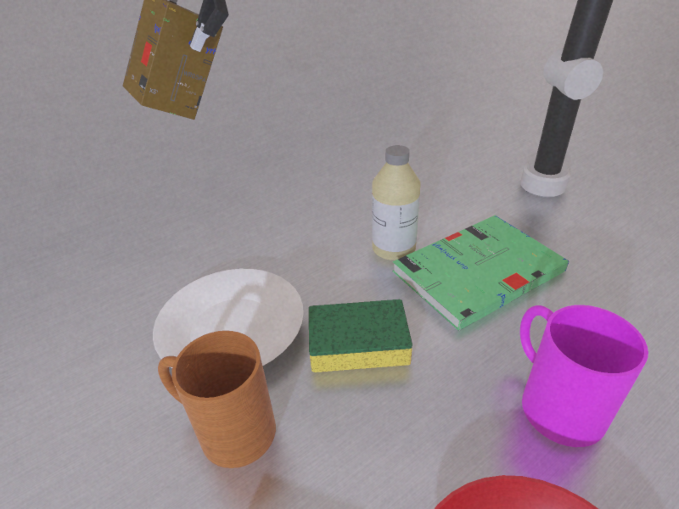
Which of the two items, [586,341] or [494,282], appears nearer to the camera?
[586,341]

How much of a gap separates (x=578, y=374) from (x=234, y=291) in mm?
407

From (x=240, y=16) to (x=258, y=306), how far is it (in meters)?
1.596

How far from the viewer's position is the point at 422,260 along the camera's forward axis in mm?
642

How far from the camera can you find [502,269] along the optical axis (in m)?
0.620

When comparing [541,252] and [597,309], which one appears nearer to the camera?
[597,309]

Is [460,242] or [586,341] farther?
[460,242]

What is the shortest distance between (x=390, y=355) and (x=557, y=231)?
359 millimetres

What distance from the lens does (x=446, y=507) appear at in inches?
14.58

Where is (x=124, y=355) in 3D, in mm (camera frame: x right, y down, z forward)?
(-251, 117, 558)

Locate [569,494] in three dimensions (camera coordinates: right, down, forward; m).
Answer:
(0.178, 0.186, 0.371)

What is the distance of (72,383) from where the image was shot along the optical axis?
530 millimetres

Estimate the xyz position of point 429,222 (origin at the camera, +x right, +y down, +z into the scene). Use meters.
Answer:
(0.139, -0.049, 0.736)

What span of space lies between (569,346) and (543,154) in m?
0.383

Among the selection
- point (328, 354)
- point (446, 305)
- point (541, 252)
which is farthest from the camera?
point (541, 252)

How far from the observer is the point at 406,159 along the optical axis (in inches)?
23.39

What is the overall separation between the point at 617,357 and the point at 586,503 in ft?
0.460

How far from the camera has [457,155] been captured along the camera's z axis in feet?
2.951

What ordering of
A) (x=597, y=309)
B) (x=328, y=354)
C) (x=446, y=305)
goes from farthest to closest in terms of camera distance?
(x=446, y=305) > (x=328, y=354) > (x=597, y=309)

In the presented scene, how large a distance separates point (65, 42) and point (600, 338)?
6.123 ft

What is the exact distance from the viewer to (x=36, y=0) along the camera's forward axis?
2.257 m

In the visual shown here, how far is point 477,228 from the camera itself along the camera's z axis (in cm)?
69.1

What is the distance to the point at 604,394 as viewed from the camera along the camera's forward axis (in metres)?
0.396
